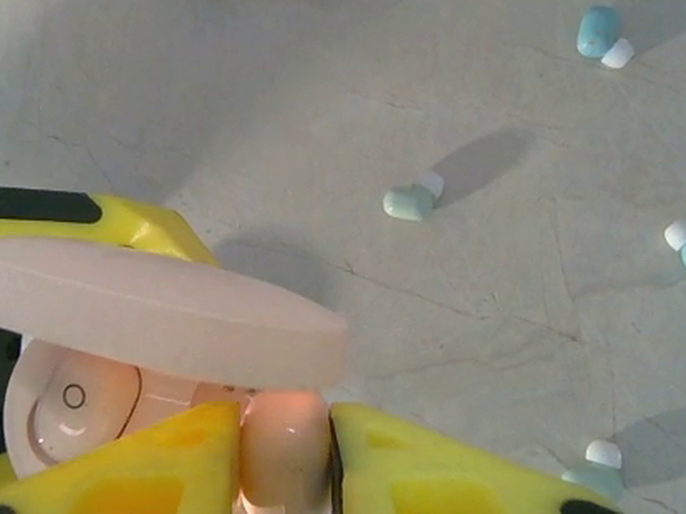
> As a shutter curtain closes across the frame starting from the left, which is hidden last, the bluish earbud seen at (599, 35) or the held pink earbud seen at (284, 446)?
the bluish earbud
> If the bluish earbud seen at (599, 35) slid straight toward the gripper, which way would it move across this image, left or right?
left
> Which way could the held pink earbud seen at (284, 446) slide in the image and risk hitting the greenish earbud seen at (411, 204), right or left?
right
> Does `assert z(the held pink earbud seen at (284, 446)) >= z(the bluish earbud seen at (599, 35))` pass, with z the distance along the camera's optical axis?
no
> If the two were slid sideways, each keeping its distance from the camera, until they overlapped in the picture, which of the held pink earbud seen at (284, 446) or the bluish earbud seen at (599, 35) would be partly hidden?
the bluish earbud
